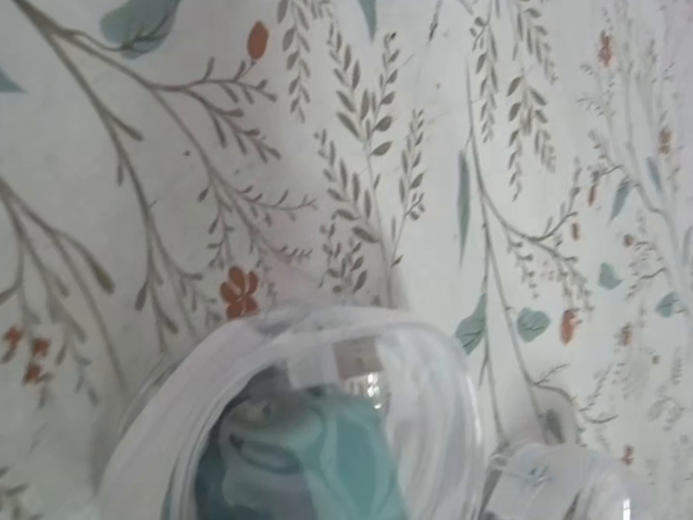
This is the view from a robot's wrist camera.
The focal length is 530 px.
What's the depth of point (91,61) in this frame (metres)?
Roughly 0.108 metres

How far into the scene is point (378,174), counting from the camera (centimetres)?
Roughly 17.6 centimetres

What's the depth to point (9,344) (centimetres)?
Roughly 9.2 centimetres

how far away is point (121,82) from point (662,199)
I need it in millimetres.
Roughly 309 millimetres

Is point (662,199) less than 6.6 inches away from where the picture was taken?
No

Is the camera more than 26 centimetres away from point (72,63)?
No

